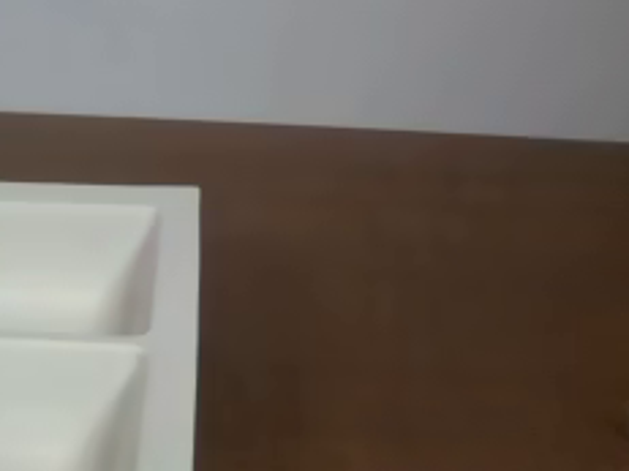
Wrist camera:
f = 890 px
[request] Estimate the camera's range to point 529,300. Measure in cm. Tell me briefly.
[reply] Estimated at 46.5 centimeters.
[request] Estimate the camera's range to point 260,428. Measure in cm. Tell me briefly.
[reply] Estimated at 35.9 centimeters.
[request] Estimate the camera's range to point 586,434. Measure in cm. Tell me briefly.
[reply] Estimated at 38.2 centimeters.
